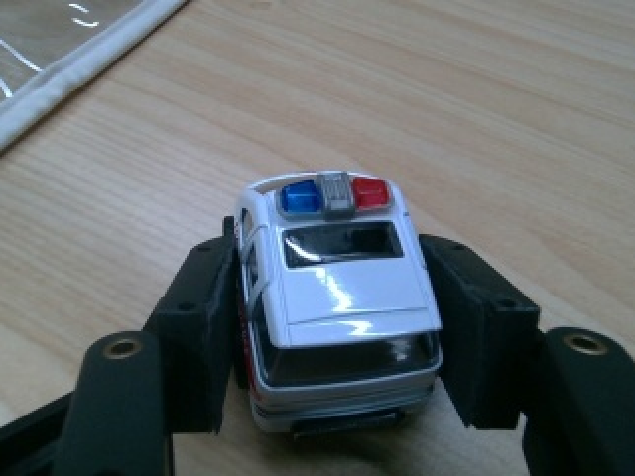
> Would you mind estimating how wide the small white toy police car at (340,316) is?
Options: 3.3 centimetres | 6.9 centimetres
3.3 centimetres
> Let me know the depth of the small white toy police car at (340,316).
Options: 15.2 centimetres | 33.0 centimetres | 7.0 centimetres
7.0 centimetres
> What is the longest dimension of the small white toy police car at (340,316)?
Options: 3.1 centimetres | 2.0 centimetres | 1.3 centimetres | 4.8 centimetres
4.8 centimetres
